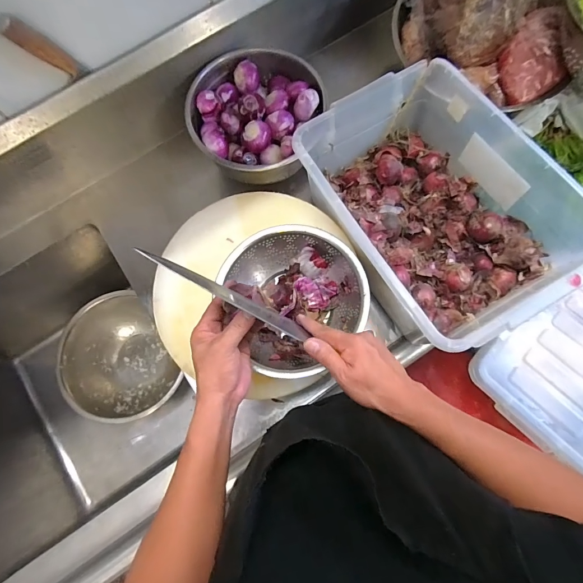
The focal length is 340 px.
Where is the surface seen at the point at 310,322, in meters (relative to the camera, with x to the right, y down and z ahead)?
(0.024, 0.039, 0.430)

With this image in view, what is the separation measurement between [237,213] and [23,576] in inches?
28.44

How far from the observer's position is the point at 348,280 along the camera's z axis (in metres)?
0.536

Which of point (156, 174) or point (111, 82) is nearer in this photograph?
point (111, 82)

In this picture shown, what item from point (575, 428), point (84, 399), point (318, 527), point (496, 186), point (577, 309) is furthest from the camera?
point (84, 399)

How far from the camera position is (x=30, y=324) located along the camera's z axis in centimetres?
98.2

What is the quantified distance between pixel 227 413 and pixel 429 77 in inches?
24.88

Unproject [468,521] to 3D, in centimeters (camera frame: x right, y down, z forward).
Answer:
(12.4, 16.1, 23.6)

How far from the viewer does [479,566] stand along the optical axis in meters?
0.200

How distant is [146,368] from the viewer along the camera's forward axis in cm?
95.7

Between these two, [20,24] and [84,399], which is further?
[84,399]

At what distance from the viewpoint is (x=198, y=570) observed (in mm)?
318

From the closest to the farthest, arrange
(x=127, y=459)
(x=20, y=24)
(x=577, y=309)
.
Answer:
(x=20, y=24)
(x=577, y=309)
(x=127, y=459)

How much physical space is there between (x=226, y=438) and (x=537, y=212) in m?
0.581

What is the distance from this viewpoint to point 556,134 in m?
0.662

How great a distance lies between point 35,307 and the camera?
985 millimetres

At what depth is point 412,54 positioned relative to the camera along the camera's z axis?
2.200ft

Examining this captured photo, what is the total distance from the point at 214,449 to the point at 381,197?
505 mm

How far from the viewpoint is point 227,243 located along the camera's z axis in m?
0.608

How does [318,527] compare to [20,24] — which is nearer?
[318,527]

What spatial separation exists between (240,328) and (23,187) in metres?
0.543

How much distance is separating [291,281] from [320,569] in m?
0.403

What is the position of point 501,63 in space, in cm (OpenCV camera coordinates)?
(37.6, -40.8, 60.0)
